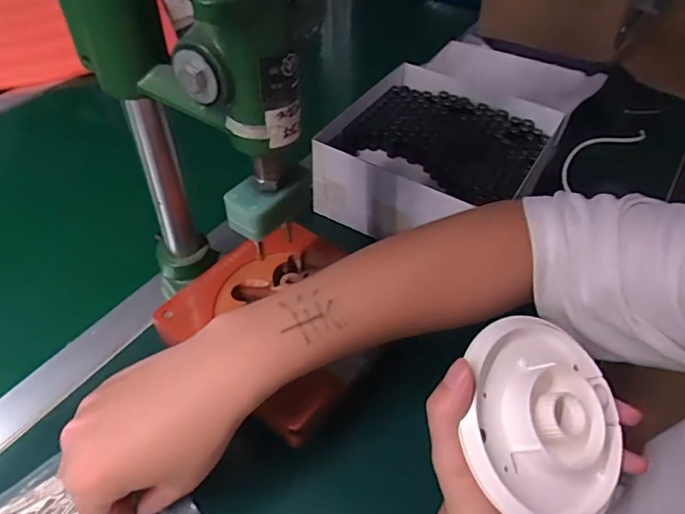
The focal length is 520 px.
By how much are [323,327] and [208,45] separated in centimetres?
16.3

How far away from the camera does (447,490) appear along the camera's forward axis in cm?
30.3

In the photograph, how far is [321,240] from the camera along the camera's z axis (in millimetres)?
458

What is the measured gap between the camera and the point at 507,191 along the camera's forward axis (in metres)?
0.50

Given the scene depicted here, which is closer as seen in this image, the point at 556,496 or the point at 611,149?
the point at 556,496

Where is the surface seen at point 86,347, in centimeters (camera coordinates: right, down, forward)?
(-23.2, 8.2, 46.9)

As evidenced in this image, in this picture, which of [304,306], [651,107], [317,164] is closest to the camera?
[304,306]

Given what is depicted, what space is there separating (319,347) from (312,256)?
0.17 m

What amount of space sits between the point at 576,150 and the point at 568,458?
0.42m

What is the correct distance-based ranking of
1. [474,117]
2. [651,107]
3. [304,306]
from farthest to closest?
[651,107]
[474,117]
[304,306]

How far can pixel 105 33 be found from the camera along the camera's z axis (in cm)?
30.2

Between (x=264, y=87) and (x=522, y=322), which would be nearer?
(x=264, y=87)

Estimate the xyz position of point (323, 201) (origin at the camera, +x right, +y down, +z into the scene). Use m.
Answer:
(-0.021, -0.060, 0.559)

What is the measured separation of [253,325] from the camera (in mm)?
298

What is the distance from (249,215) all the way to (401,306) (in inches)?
4.46

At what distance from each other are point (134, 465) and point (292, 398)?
4.26 inches

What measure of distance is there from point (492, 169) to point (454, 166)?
3.9 centimetres

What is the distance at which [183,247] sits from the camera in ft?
1.49

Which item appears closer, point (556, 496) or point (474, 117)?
point (556, 496)

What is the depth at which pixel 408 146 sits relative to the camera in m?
0.56

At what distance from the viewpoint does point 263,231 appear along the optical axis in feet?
1.14

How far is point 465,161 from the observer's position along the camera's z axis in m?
0.55

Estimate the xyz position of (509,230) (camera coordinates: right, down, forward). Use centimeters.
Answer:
(11.4, -1.8, 35.2)
